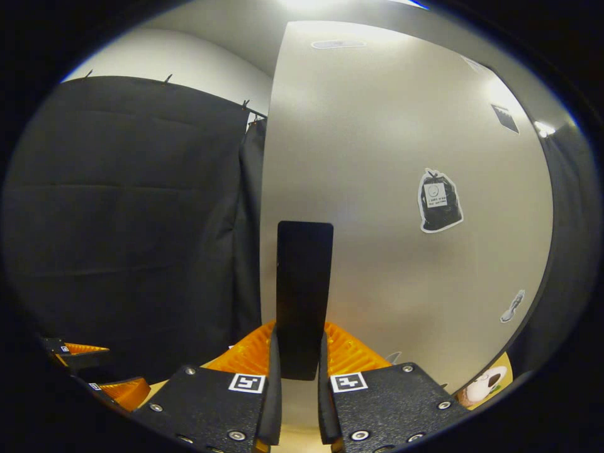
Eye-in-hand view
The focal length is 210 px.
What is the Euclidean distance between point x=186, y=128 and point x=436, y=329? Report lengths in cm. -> 105.2 cm
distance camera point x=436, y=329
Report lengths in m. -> 0.121 m
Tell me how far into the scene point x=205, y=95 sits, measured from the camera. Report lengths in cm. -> 73.1 cm
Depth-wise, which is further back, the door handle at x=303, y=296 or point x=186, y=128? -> point x=186, y=128
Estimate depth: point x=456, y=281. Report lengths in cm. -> 11.8 cm
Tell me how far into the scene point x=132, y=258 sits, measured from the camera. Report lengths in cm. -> 55.9 cm
